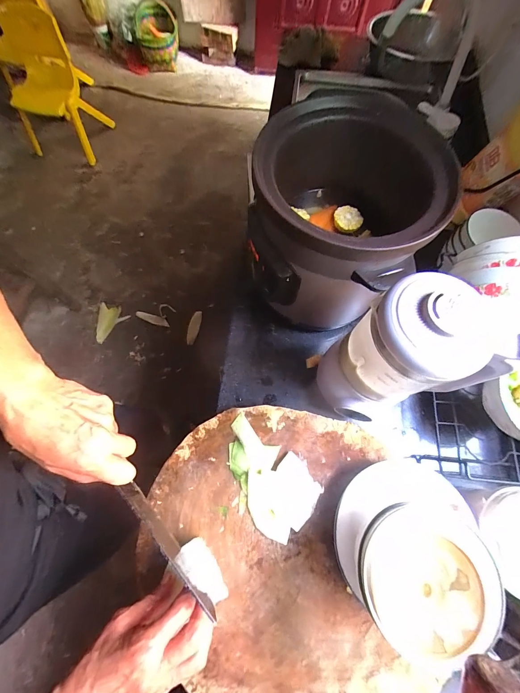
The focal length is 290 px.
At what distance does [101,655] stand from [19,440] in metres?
0.213

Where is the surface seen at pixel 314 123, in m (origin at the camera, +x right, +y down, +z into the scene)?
(0.077, -0.315, 0.406)

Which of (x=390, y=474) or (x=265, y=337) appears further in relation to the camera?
(x=265, y=337)

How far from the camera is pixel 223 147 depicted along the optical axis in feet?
5.197

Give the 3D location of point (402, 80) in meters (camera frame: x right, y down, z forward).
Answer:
(0.413, -0.771, 0.833)

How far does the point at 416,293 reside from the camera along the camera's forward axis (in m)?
0.292

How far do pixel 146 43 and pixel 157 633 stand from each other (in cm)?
237.8

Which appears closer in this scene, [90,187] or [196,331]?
[196,331]

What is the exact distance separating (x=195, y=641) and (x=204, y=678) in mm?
136

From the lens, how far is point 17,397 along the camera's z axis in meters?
0.247

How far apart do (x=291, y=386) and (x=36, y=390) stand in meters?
0.380

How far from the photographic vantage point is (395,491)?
1.269 ft

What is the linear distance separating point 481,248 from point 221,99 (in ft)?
6.560

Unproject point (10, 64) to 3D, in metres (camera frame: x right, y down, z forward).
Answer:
(-1.094, -1.237, 1.262)

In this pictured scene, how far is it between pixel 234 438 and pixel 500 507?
365 millimetres

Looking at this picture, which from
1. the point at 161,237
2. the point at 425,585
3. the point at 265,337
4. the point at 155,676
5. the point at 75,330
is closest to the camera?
the point at 155,676

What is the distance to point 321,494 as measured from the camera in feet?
1.332

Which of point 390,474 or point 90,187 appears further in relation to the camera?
point 90,187

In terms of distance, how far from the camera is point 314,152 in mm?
438

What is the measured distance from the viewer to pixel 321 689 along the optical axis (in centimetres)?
33.9

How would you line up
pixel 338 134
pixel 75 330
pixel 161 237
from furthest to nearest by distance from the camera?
pixel 161 237 → pixel 75 330 → pixel 338 134

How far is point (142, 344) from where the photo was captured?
4.237 feet

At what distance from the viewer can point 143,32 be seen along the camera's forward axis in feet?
4.920
